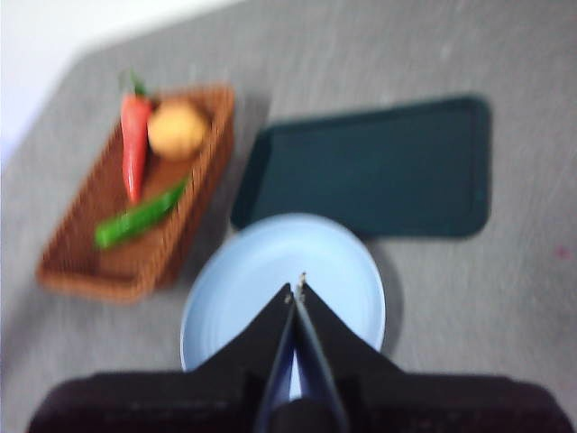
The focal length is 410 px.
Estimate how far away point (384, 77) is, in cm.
48.2
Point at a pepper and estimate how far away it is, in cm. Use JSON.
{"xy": [141, 217], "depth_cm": 49.4}
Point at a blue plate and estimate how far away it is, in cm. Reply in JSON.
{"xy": [234, 307], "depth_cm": 41.9}
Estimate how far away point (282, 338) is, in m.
0.10
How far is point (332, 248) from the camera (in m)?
0.39
